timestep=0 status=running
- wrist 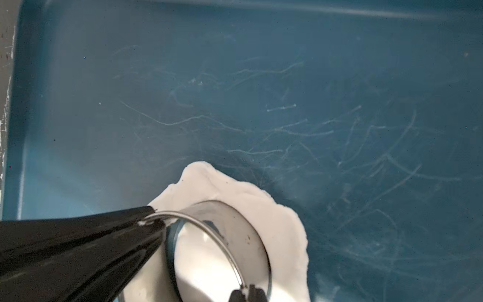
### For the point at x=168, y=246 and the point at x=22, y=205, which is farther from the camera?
point at x=22, y=205

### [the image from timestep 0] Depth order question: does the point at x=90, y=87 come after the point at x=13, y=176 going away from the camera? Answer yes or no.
No

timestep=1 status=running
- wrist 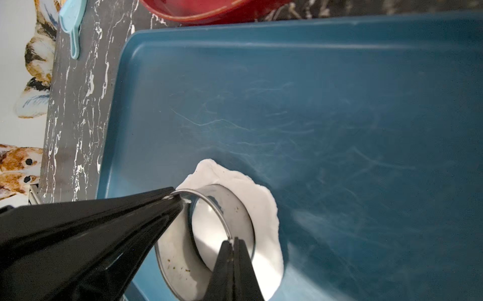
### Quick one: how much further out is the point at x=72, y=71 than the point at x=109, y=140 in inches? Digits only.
3.4

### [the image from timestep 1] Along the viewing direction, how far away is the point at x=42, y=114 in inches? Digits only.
17.8

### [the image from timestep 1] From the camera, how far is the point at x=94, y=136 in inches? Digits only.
10.3

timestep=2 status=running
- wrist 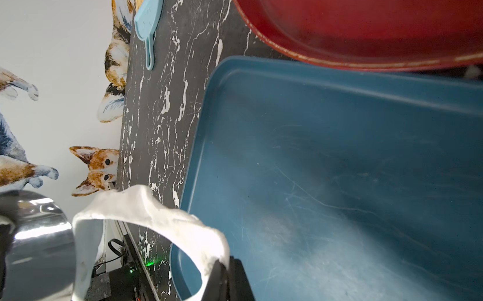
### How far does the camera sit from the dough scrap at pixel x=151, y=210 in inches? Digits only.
4.5

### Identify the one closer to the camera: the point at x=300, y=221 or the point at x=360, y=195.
point at x=360, y=195

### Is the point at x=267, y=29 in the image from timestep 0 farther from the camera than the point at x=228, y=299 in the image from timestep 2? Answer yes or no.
Yes

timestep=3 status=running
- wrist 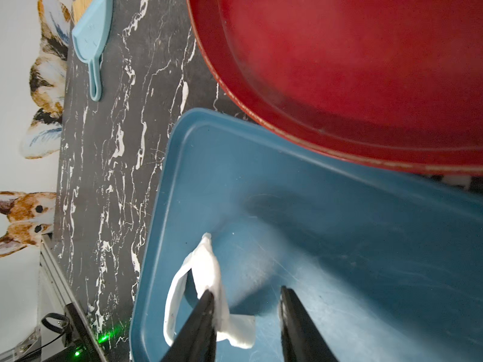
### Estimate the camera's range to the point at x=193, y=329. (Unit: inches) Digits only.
2.7

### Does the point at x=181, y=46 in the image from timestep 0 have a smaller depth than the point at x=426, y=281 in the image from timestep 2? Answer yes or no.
No

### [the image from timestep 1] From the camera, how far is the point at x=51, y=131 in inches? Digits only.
14.8

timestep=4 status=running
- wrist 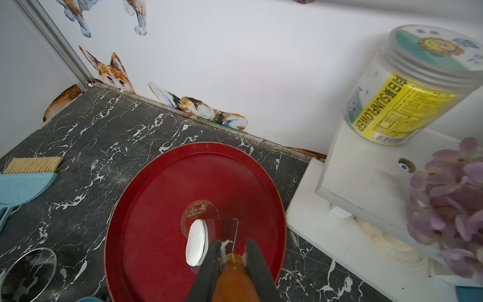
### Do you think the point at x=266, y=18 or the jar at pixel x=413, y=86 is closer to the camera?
jar at pixel x=413, y=86

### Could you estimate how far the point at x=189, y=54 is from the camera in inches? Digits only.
13.9

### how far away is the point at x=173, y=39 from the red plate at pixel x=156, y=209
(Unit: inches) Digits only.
12.5

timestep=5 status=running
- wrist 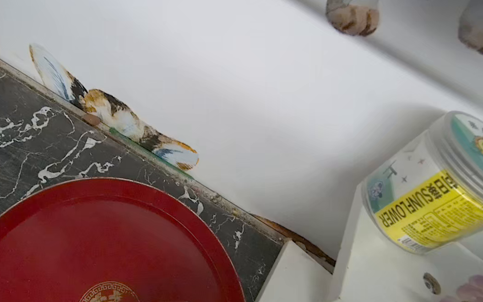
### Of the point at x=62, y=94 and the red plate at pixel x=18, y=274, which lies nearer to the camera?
red plate at pixel x=18, y=274

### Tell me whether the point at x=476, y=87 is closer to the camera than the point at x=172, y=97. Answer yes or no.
Yes

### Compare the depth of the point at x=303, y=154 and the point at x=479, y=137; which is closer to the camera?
point at x=479, y=137

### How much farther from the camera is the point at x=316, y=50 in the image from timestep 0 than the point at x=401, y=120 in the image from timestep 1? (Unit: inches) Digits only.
1.1

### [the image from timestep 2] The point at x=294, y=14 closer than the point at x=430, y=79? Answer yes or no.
No

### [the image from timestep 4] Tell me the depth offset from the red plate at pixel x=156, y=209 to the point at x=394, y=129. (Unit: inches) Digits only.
-5.9

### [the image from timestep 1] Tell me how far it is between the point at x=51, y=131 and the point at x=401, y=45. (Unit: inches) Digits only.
22.5

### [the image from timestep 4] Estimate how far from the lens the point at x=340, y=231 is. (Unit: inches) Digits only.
11.5

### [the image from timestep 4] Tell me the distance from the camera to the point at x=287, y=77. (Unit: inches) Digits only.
12.0

